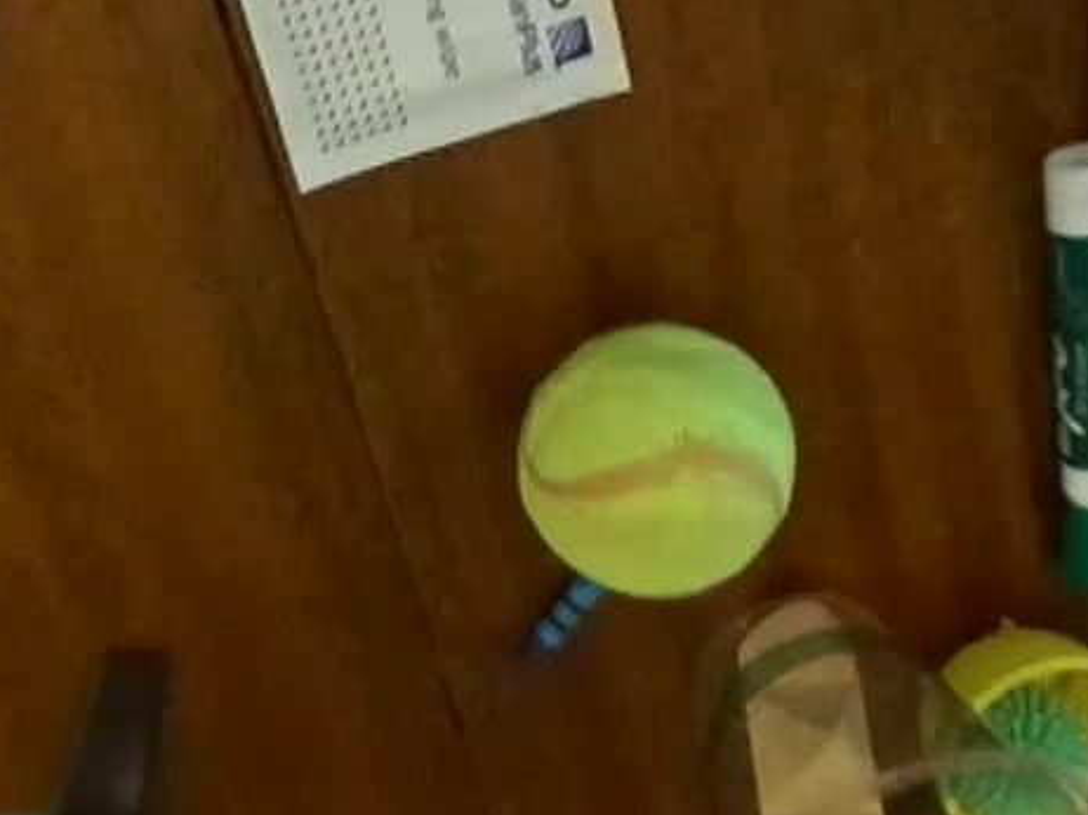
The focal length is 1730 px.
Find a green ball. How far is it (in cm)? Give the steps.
Position in the image: (653, 425)
Edges: (519, 460), (794, 460)
Size in pixels = 794 − 519 = 275 px
Real size ≈ 6.1 cm
Distance = focal length × real size / size in pixels = 1730 × 6.1 / 275 = 38.4 cm
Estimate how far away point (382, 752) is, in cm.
47.8
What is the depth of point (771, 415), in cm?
38.8
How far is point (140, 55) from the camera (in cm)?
38.8
